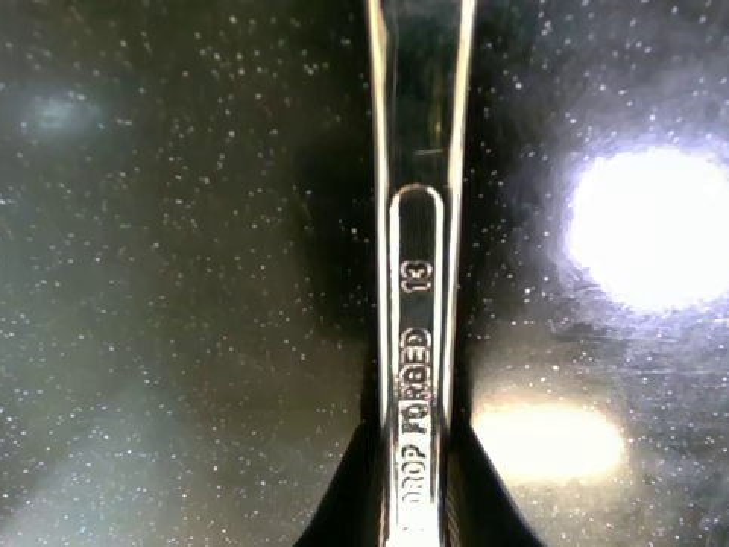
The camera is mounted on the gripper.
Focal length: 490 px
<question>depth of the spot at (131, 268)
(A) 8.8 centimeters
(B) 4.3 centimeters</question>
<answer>(A) 8.8 centimeters</answer>
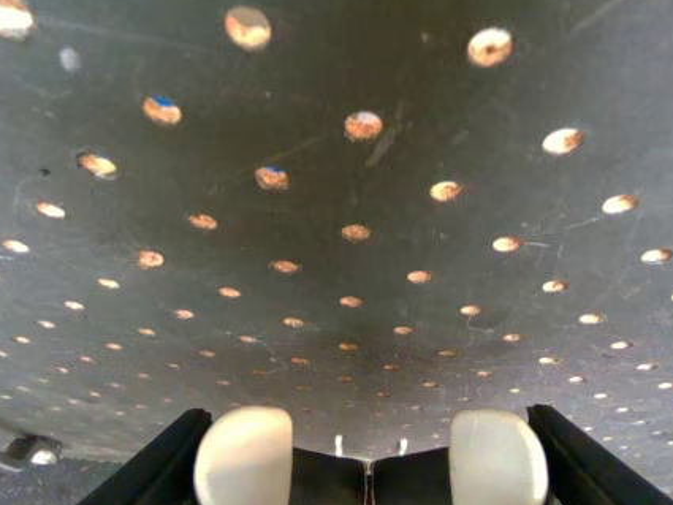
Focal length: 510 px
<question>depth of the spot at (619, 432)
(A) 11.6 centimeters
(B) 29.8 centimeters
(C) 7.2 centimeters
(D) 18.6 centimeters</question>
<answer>(D) 18.6 centimeters</answer>
